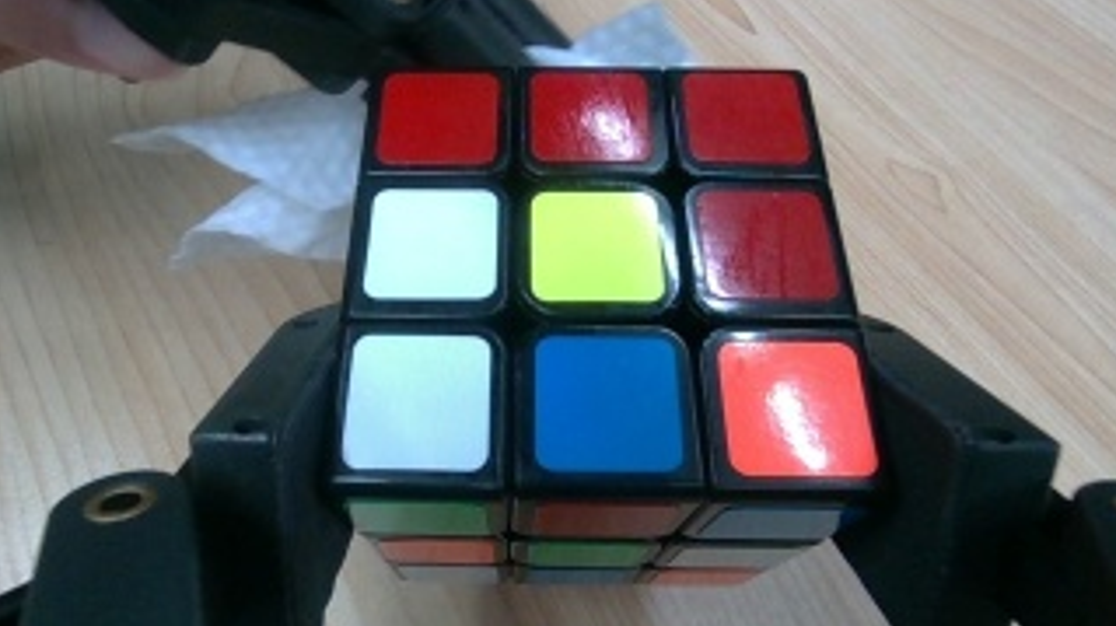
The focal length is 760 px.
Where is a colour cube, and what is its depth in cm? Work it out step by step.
Pixel: (606, 421)
Edges: (344, 326), (855, 326)
Size in pixels = 855 - 344 = 511 px
True size ≈ 4.9 cm
Depth = focal length * true size / size in pixels = 760 * 4.9 / 511 = 7.3 cm
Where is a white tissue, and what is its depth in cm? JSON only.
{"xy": [288, 141], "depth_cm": 12.5}
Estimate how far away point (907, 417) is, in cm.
6.7
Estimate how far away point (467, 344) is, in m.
0.072
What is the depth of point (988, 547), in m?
0.061
